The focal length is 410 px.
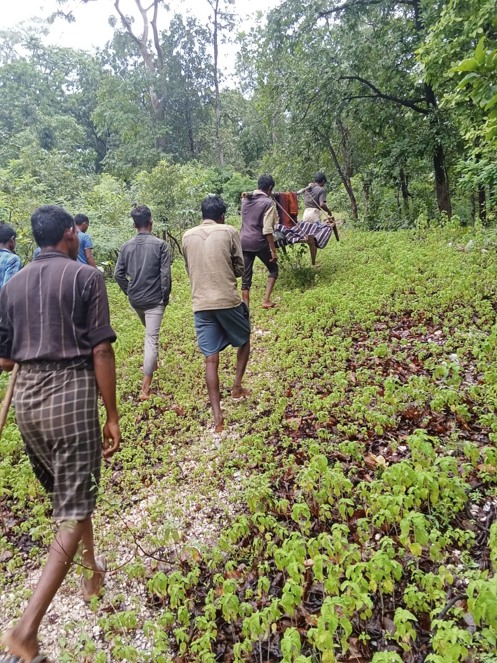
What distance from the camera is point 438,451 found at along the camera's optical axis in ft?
10.6

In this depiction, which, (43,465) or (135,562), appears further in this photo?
(135,562)

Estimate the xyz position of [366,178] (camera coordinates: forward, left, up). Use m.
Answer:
(13.20, -3.78, 4.89)

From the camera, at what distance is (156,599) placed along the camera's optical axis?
8.50ft

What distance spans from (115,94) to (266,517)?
26.5 m

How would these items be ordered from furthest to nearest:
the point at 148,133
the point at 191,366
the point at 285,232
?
the point at 148,133
the point at 285,232
the point at 191,366

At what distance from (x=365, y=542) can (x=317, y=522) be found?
0.37 m

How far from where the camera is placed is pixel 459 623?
2.12 m

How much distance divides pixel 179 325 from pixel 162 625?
536cm

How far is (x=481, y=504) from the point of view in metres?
2.77

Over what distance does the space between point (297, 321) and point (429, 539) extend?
160 inches

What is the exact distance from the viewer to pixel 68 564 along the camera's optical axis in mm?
2074

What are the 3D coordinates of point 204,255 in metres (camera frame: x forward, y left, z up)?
(4.00, 0.43, 0.74)

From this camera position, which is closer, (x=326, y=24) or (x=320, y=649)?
(x=320, y=649)

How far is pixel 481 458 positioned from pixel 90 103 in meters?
34.3

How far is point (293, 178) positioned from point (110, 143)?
20.8 metres

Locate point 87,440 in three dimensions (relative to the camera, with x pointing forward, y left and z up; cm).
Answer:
(222, 86, -59)

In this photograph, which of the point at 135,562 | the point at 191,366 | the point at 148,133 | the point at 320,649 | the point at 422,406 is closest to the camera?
the point at 320,649

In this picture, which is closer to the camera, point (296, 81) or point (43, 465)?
point (43, 465)

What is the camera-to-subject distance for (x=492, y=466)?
9.53 feet

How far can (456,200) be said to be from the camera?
1455 centimetres

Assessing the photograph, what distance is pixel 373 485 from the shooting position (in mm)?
2781

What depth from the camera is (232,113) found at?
28359 millimetres
